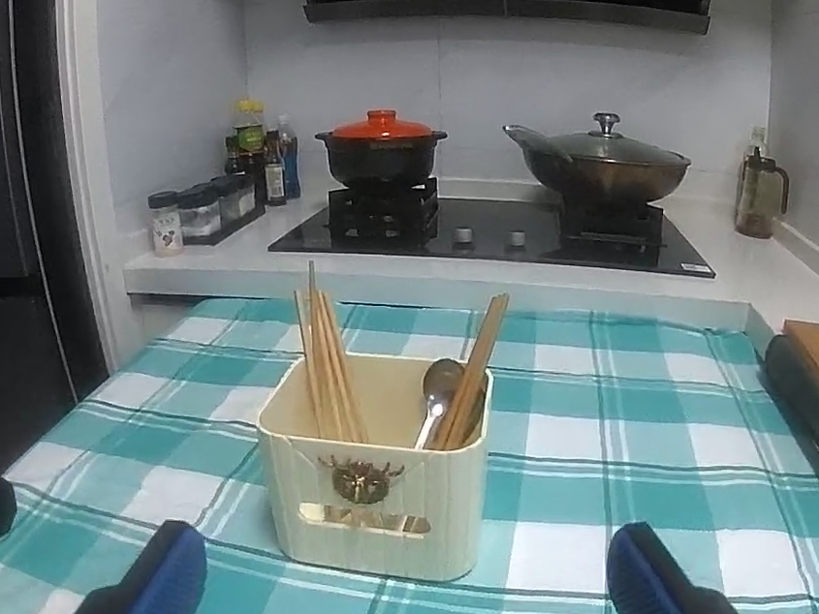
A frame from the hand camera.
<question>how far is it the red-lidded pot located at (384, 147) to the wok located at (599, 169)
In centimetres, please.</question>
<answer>37.8 cm</answer>
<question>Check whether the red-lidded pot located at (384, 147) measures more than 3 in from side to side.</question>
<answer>yep</answer>
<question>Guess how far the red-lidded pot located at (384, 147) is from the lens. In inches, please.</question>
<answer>40.0 in</answer>
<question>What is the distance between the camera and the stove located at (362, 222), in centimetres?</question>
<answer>106.8 cm</answer>
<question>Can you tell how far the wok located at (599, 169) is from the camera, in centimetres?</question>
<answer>89.9 cm</answer>
